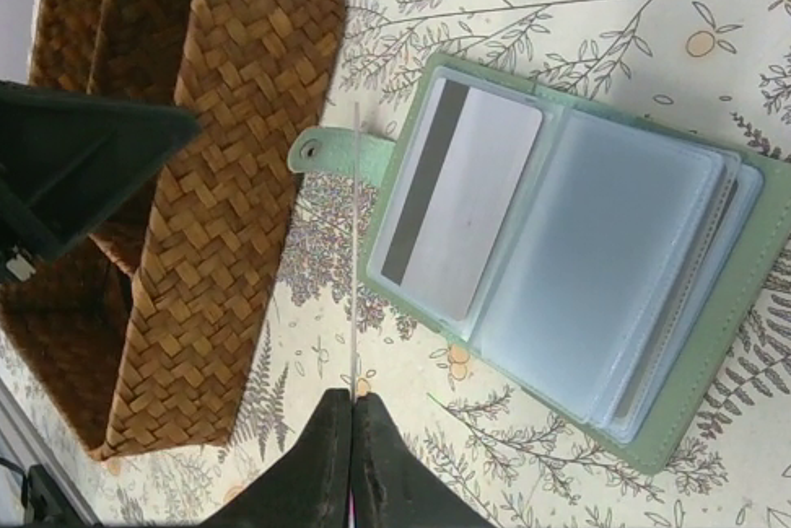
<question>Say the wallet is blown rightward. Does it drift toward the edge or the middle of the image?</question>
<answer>the edge</answer>
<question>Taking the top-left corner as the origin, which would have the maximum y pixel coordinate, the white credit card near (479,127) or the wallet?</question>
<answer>the wallet</answer>
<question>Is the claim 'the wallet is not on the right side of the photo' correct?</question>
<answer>no</answer>
